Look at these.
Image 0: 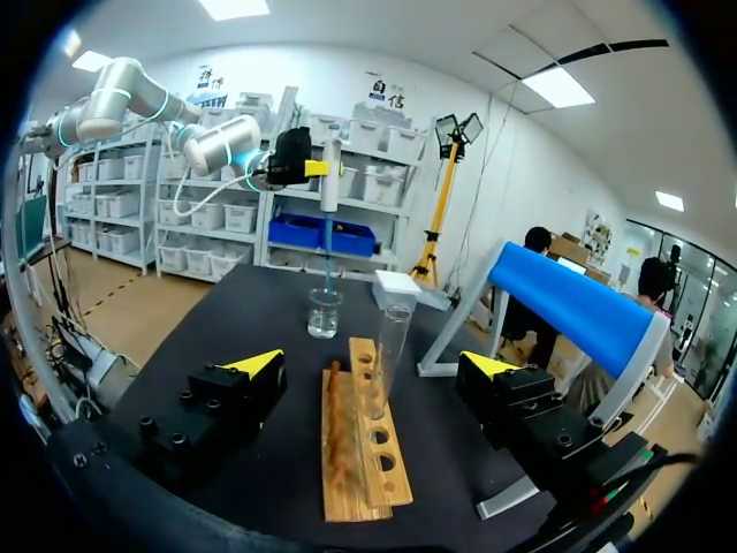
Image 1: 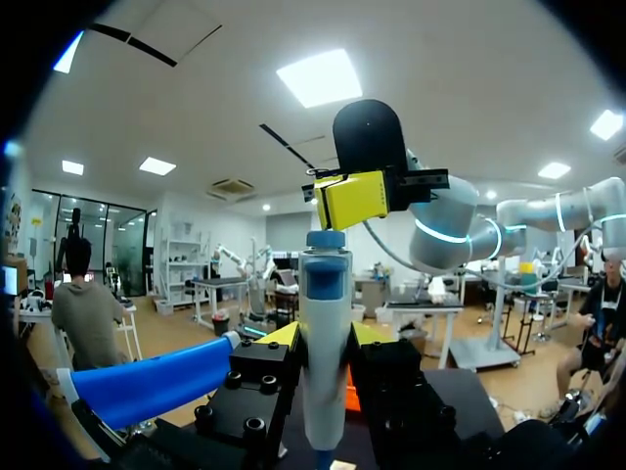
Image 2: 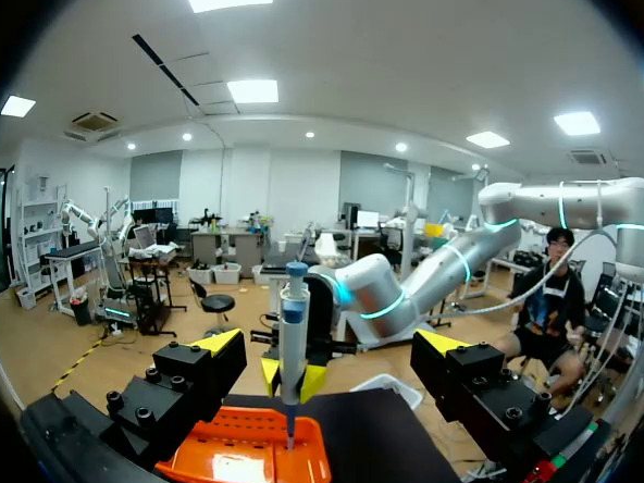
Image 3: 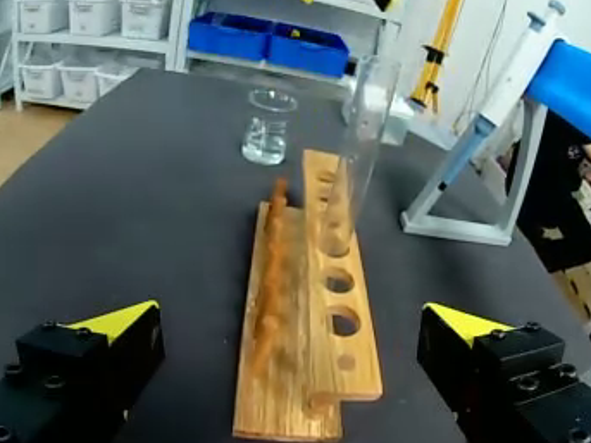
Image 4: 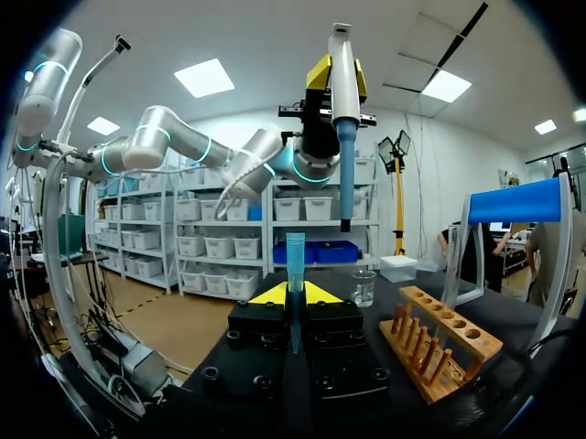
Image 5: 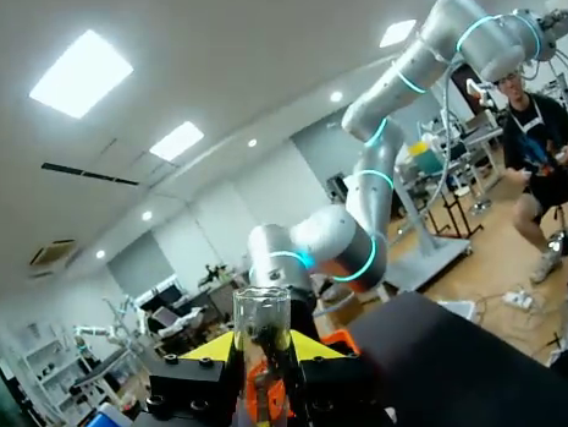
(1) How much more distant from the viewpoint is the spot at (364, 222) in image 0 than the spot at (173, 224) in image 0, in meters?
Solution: 0.81
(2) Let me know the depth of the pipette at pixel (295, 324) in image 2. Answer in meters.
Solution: 0.17
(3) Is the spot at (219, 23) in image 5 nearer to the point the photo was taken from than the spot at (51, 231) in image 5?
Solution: Yep
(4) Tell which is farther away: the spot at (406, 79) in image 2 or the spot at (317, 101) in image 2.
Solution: spot at (317, 101) in image 2
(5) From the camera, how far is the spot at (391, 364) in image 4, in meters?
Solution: 0.19
